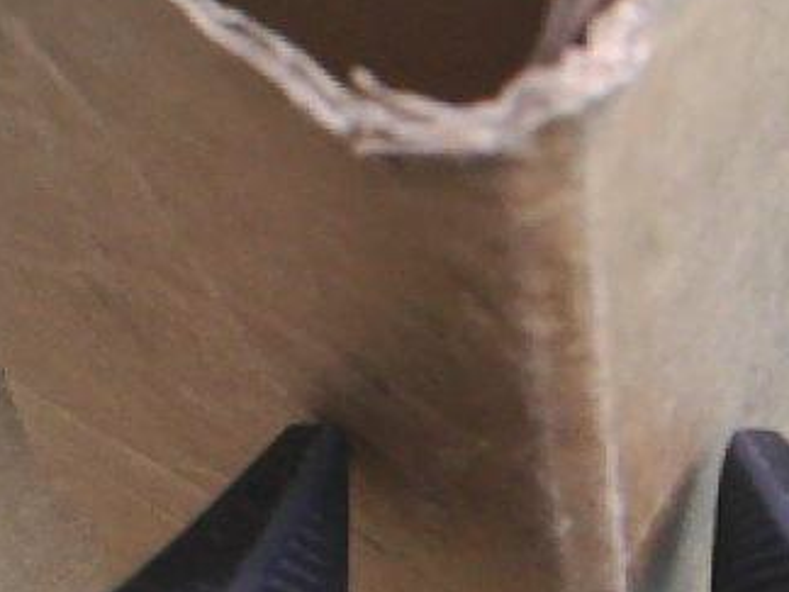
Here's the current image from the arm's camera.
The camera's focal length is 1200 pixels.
sideways offset of the box at (171,118) from fingertips: 3.0 centimetres to the left
the box at (171,118) distance to camera: 10.0 centimetres
